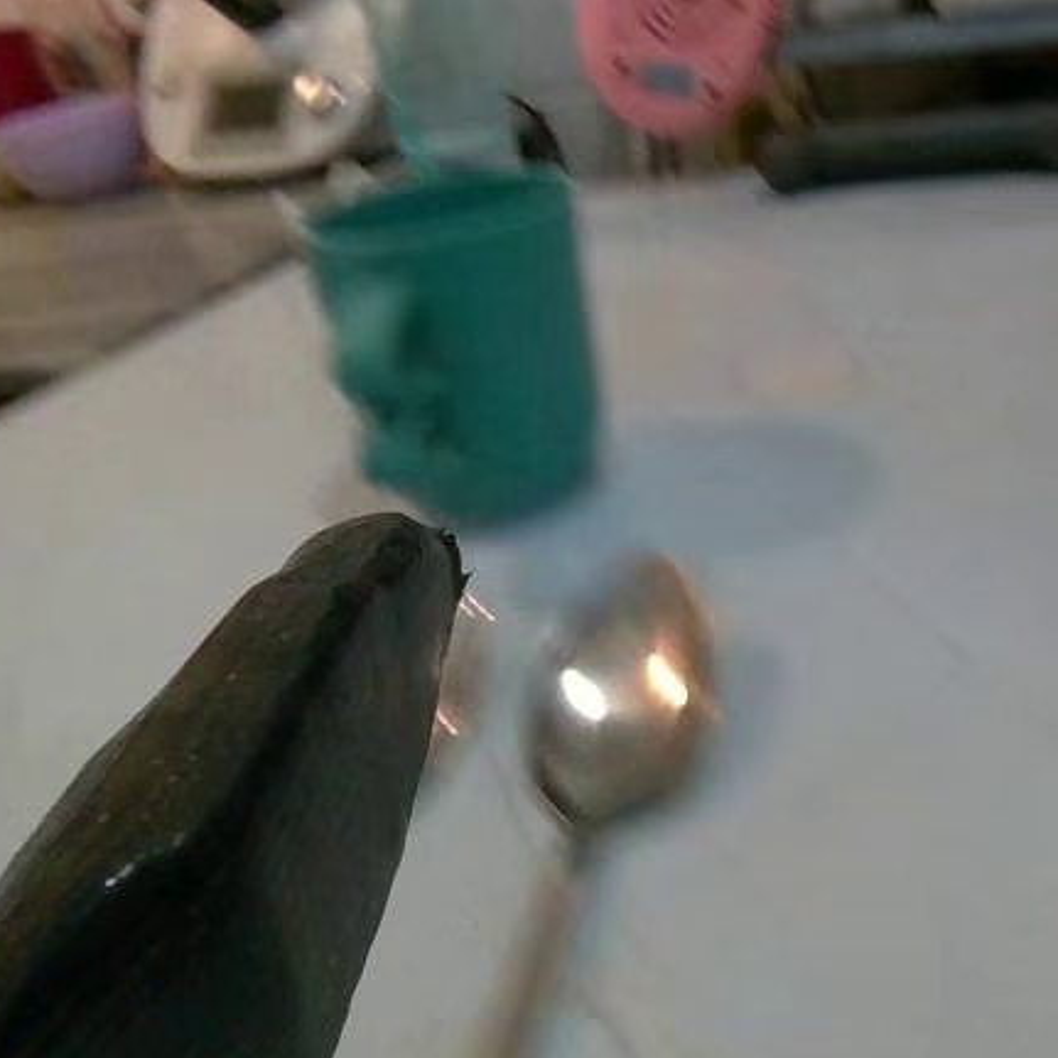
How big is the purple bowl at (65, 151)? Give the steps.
Real size ~ 12.4 cm
Opposite edges: (7, 166), (140, 133)
Apparent size = sqrt((140 - 7)**2 + (166 - 133)**2) = 137 px
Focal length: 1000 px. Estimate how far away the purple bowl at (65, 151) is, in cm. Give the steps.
Depth = focal length * real size / apparent size = 1000 * 12.4 / 137 = 90.5 cm
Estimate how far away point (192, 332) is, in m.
0.552
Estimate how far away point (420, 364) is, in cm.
25.6
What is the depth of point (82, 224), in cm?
86.9
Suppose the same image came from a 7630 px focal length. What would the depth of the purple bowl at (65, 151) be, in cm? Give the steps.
Depth = focal length * real size / apparent size = 7630 * 12.4 / 137 = 690.6 cm
